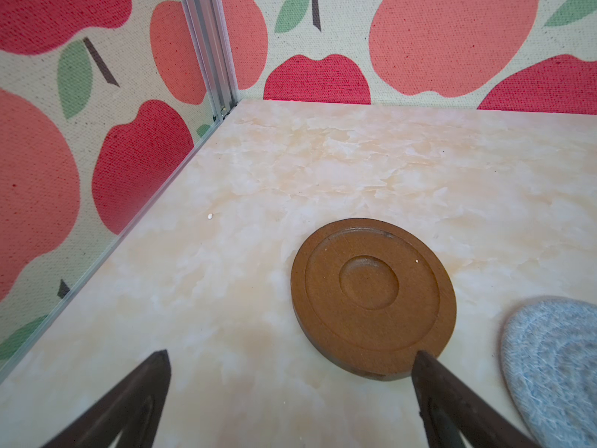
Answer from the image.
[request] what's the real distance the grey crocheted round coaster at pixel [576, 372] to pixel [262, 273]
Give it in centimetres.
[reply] 19.3 cm
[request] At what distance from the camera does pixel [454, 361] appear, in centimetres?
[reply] 15.4 cm
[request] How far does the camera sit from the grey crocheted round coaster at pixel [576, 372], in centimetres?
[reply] 14.5 cm
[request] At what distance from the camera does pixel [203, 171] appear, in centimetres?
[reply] 28.9 cm
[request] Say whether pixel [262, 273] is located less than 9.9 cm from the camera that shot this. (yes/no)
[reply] no
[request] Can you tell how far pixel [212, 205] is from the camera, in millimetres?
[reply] 250 mm
